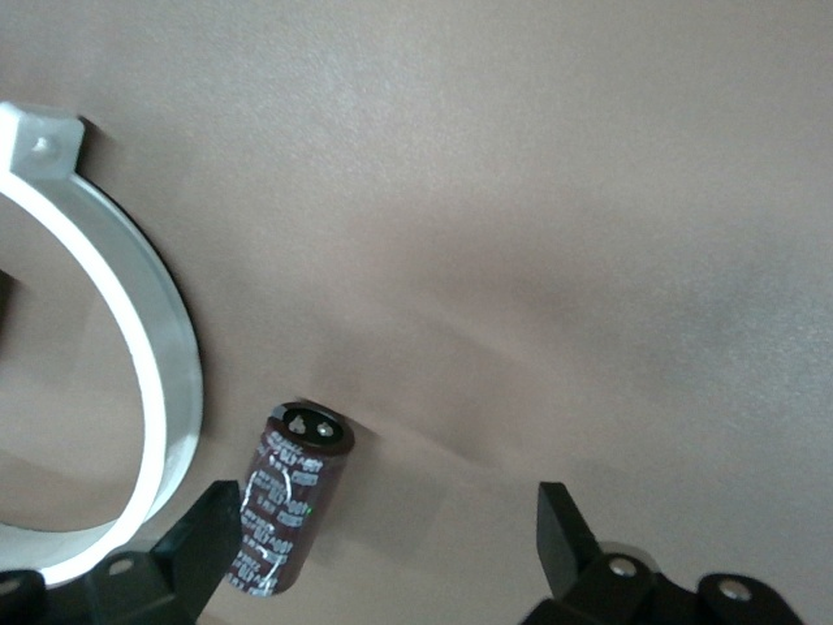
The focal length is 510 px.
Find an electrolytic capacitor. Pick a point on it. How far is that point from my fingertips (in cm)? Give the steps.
Where the fingertips would meet: at (389, 508), depth ~ 16.4 cm
Electrolytic capacitor: at (289, 499), depth ~ 16.3 cm
Forward = object depth - fingertip depth = 16.3 - 16.4 = -0.1 cm
Right of the fingertips ~ -3.2 cm
Down from the fingertips ~ -0.3 cm
Distance = sqrt(forward**2 + right**2 + down**2) = sqrt((-0.1)**2 + (-3.2)**2 + (-0.3)**2) = 3.2 cm
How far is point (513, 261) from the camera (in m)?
0.16
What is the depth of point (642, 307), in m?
0.16
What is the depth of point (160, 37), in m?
0.16
